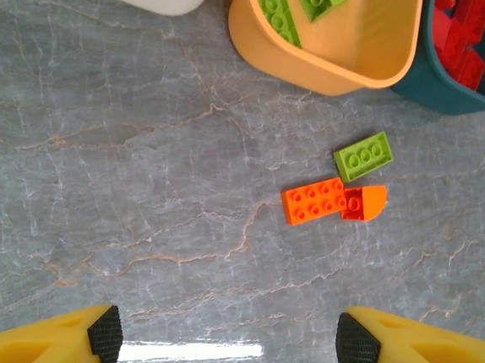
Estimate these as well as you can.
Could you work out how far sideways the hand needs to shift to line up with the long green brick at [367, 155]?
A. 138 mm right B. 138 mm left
A
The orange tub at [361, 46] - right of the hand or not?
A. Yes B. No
A
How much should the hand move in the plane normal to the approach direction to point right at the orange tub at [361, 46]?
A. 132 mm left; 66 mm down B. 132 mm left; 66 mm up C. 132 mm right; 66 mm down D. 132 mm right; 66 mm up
D
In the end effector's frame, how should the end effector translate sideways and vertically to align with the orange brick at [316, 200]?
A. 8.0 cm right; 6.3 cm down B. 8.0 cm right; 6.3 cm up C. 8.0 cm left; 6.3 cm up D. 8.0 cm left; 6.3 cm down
A
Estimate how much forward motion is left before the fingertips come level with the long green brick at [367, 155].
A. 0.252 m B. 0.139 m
A
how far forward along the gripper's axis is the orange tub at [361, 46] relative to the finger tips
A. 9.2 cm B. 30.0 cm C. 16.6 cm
B
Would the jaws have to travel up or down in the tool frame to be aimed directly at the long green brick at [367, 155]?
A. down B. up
A
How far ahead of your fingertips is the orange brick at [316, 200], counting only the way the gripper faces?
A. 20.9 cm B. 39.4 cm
A
